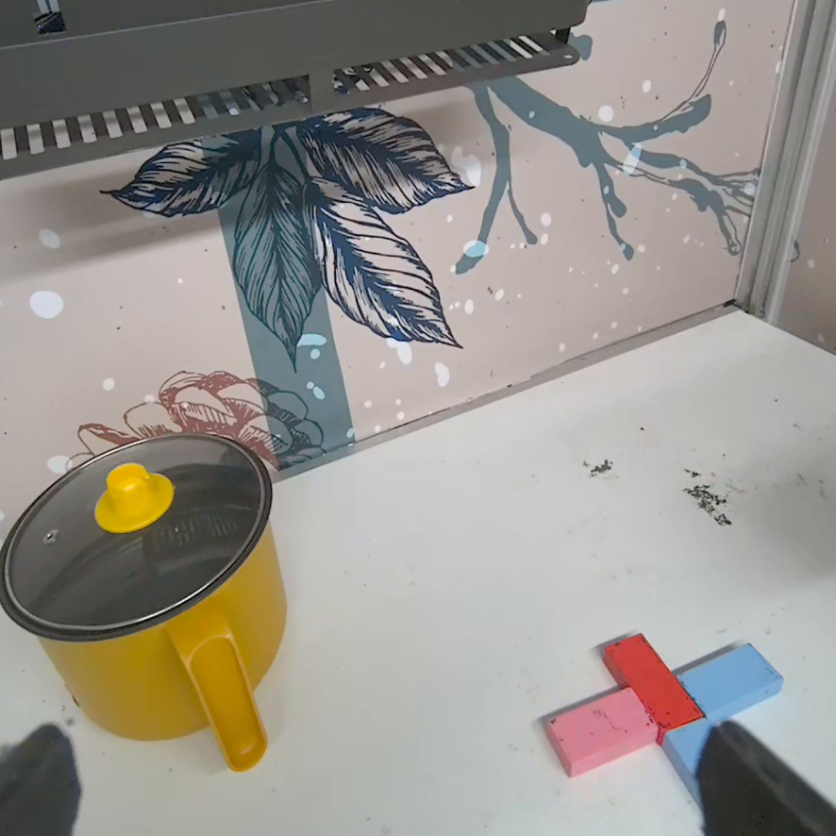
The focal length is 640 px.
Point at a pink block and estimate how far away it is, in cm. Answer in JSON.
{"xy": [609, 727], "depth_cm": 38.8}
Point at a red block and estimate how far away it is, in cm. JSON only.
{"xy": [634, 664], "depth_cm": 42.0}
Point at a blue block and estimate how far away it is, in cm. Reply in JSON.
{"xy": [735, 679], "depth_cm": 40.4}
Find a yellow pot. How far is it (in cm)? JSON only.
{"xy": [137, 570], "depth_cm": 37.4}
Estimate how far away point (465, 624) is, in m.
0.475
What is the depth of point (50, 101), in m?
0.324
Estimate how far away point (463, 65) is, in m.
0.410
